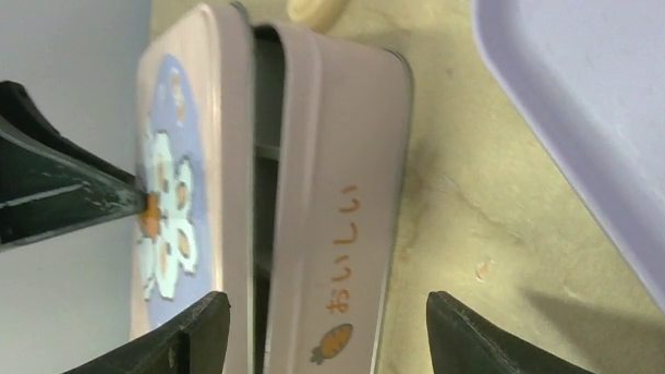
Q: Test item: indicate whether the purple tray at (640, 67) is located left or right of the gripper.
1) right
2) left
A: 1
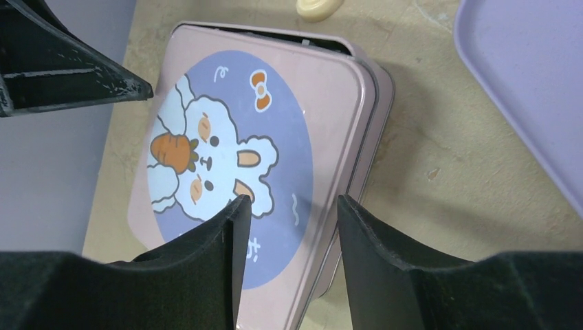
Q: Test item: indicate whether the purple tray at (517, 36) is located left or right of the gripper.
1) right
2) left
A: 1
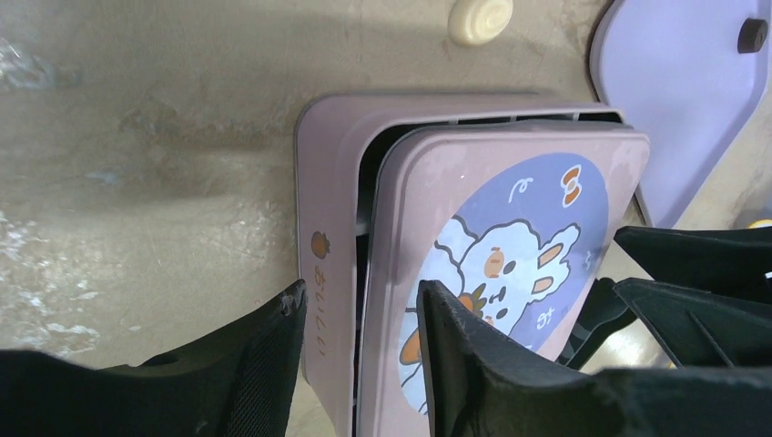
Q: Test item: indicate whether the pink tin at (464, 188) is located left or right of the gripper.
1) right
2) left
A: 1
